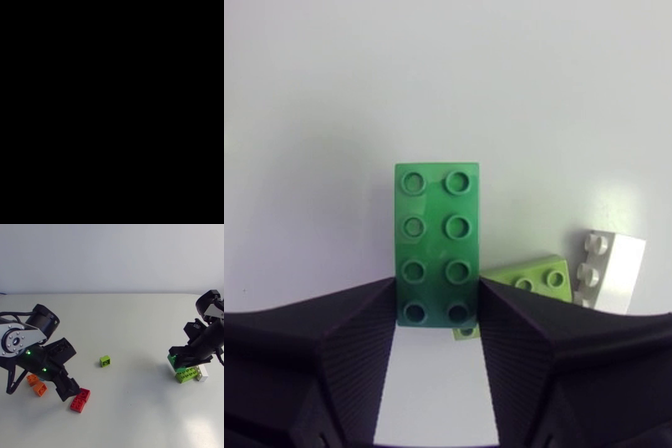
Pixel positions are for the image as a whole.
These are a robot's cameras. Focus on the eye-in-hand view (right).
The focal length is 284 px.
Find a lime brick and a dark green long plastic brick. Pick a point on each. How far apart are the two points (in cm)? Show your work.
Lime brick: pixel (533, 276), depth ≈ 12.9 cm
Dark green long plastic brick: pixel (437, 224), depth ≈ 10.7 cm
Gap across the image ≈ 5.3 cm
Depth gap = 12.9 − 10.7 = 2.2 cm
Distance = √(gap across the image² + depth gap²) = √(5.3² + 2.2²) = 5.7 cm
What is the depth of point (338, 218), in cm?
16.8
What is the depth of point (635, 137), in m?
0.14
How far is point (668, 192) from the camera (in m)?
0.13
